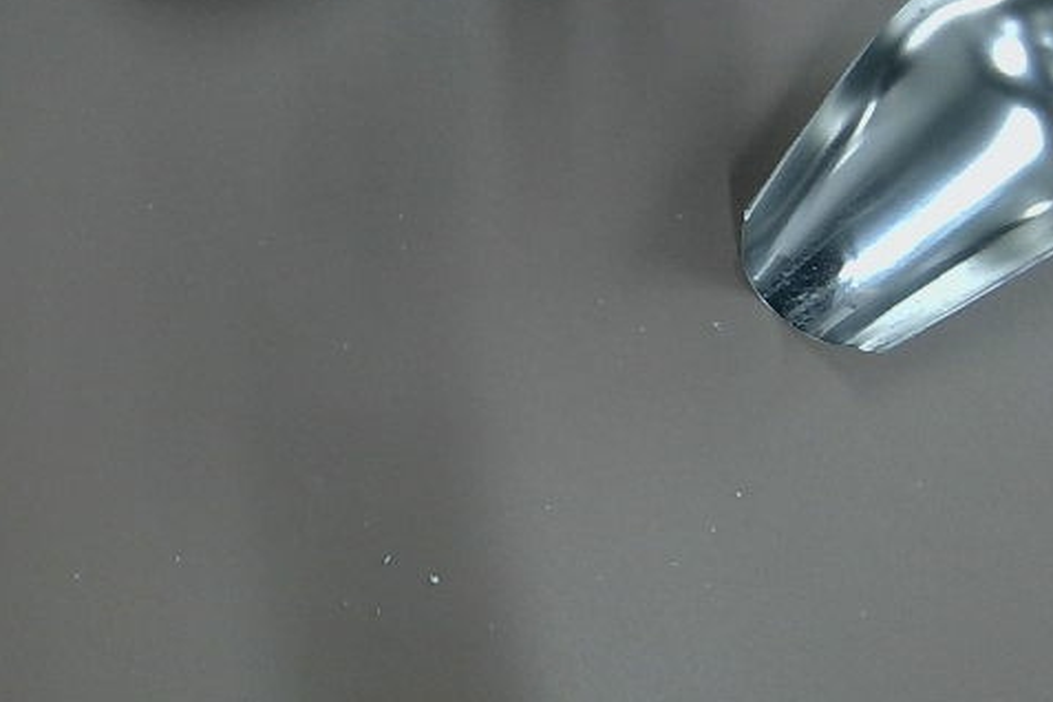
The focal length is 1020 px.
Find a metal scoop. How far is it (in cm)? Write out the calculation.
Pixel: (990, 126)
Edges: (898, 12), (1045, 257)
Apparent size = √((1045 - 898)² + (257 - 12)²) = 286 px
Physical size ≈ 9.9 cm
Depth = focal length × physical size / apparent size = 1020 × 9.9 / 286 = 35.3 cm
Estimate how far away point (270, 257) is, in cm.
40.2
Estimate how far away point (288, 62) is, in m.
0.404
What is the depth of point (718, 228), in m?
0.387
